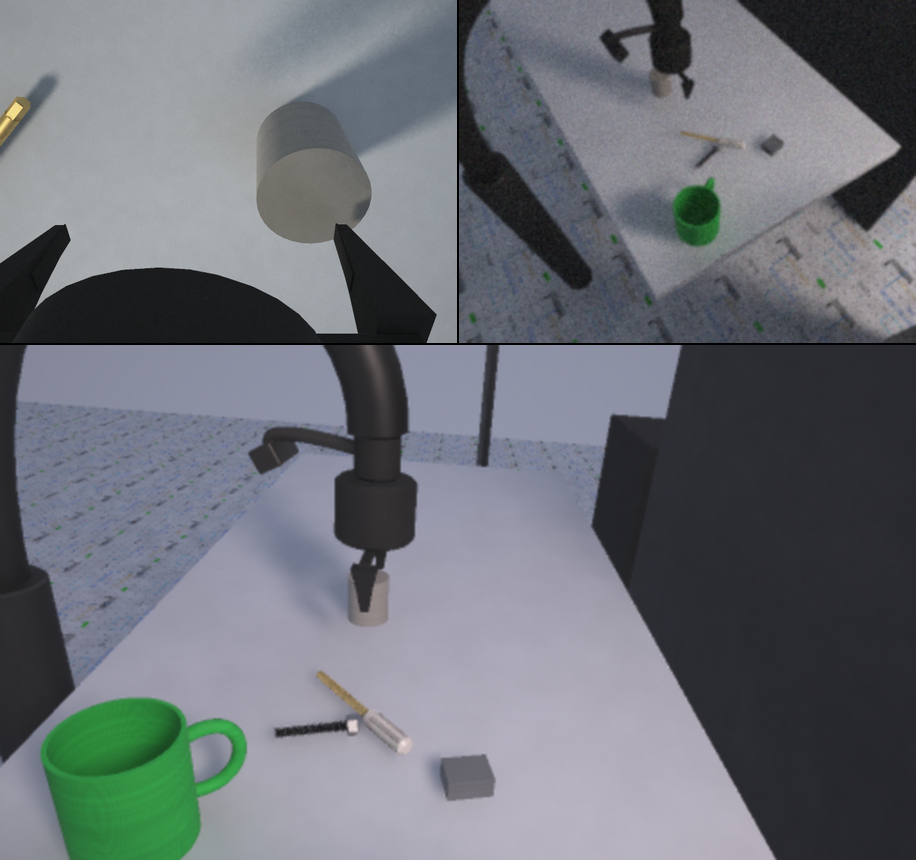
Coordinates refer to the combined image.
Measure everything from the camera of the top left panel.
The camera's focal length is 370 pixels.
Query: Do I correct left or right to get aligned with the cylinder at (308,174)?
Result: right
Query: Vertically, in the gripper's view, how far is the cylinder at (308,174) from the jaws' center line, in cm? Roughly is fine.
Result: up by 2cm
